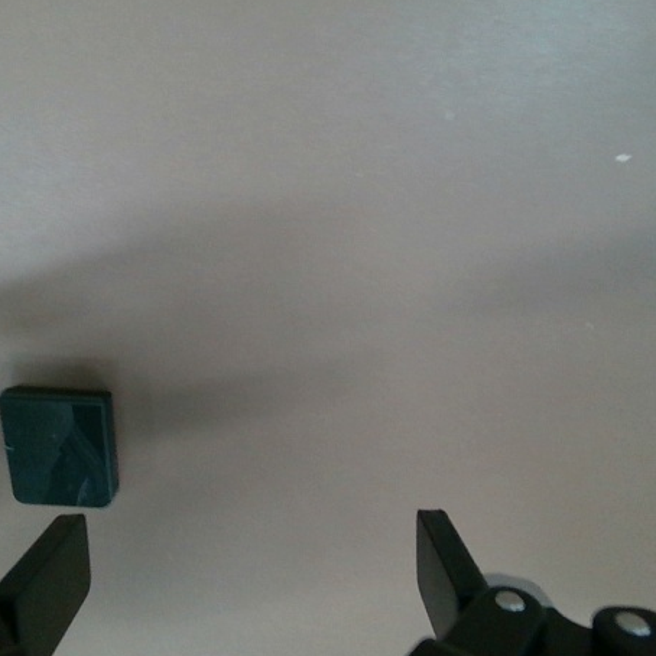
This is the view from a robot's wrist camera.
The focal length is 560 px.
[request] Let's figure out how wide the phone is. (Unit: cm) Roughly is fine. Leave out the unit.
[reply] 8
